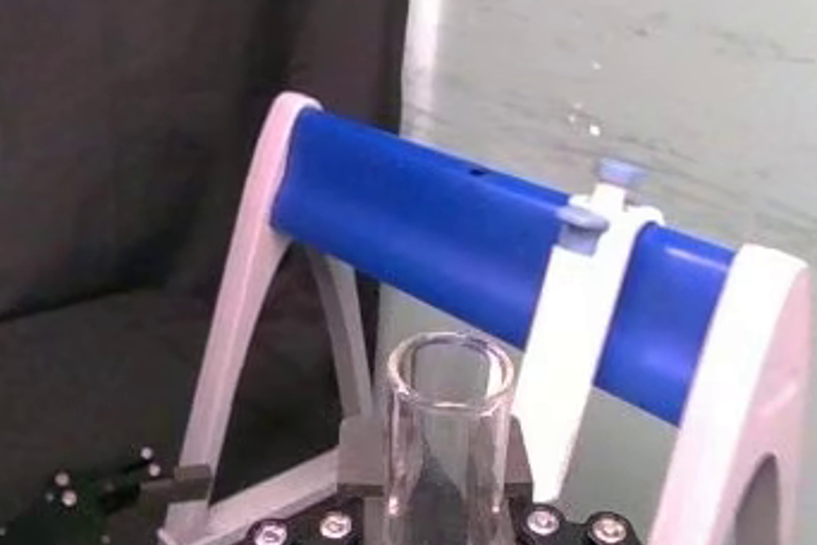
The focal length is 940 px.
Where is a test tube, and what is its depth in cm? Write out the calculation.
Location: (447, 378)
Edges: (389, 482), (503, 484)
Size in pixels = sqrt((503 - 389)^2 + (484 - 482)^2) = 114 px
True size: about 1.6 cm
Depth = focal length * true size / size in pixels = 940 * 1.6 / 114 = 13.2 cm
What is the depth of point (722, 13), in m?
0.76
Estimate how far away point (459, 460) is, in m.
0.13
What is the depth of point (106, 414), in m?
0.71
